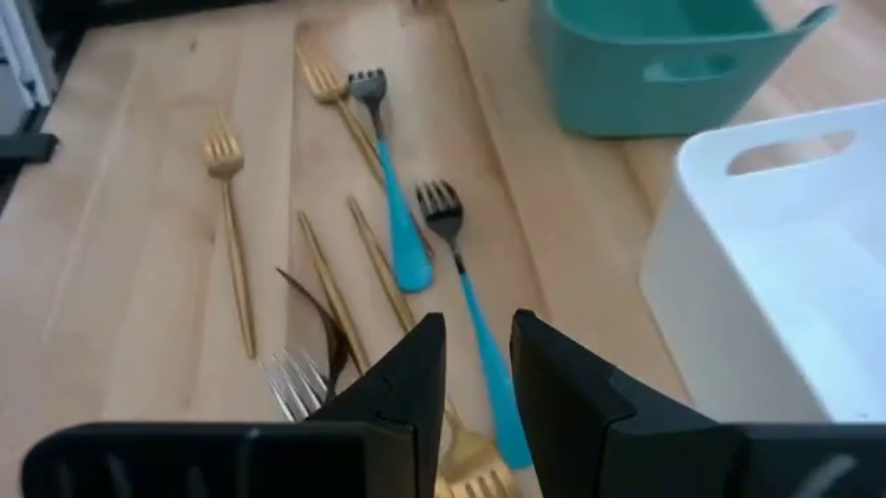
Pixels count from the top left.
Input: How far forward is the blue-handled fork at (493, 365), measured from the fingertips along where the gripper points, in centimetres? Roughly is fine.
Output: 9
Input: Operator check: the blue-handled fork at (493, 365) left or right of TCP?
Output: right
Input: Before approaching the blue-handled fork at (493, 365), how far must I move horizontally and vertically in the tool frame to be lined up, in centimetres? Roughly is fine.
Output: right 2, then down 7
